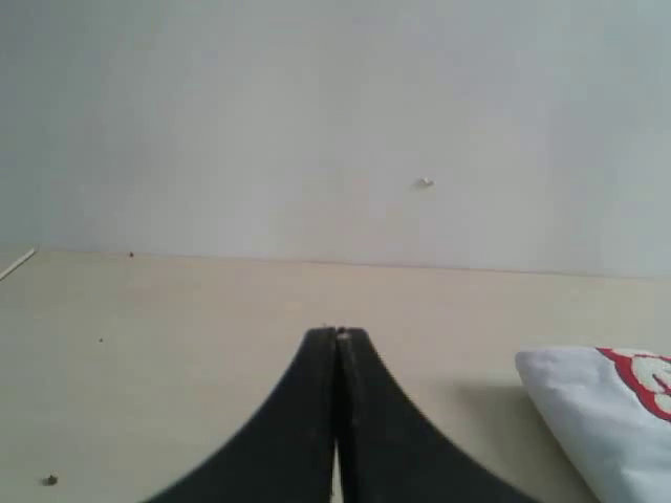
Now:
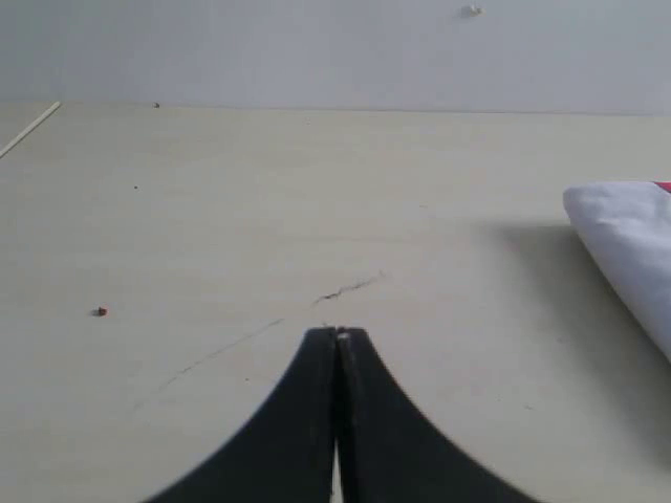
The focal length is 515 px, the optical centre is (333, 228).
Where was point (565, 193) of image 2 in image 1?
[517, 356]
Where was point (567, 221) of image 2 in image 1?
[520, 383]
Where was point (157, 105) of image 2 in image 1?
[132, 254]
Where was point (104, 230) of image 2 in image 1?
[63, 386]
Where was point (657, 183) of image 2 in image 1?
[599, 349]
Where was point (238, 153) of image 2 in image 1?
[207, 304]
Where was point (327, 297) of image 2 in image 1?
hidden
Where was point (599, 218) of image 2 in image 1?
[548, 383]
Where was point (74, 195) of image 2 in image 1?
[38, 347]
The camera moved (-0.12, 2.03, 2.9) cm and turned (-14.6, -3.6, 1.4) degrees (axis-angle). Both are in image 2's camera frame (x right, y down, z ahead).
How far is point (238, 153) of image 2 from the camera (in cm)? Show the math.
In image 1: (207, 304)
Lens distortion: small
With the camera's turn undone = (207, 304) rotated by (14.6, 3.6, -1.4) degrees = (242, 174)
Disparity in y = 174 − 153 = 21 px
Pixels from centre = 174 − 228 = -54 px
Depth = (focal length × move down − pixels from centre × move ahead) / disparity = (515 × 2.03 − (-54) × 2.9) / 21 = (1045.45 − (-156.6)) / 21 = 1202.05 / 21 = 57.2 cm
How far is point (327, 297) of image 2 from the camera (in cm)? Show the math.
In image 1: hidden, so can't triangulate
Depth by eye ≈ 38.2 cm
